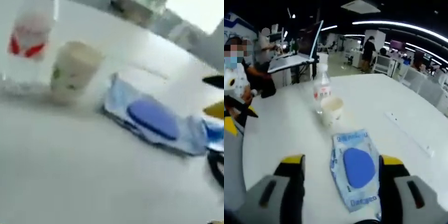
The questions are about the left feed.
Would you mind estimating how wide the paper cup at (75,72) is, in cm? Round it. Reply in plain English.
To fit around the paper cup at (75,72), the fingers should spread 6cm.
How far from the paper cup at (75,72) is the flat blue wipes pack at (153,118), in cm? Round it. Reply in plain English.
The estimated distance from the paper cup at (75,72) to the flat blue wipes pack at (153,118) is 18cm.
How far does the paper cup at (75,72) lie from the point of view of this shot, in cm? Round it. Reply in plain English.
From the viewpoint of this photo, the paper cup at (75,72) is 28cm away.
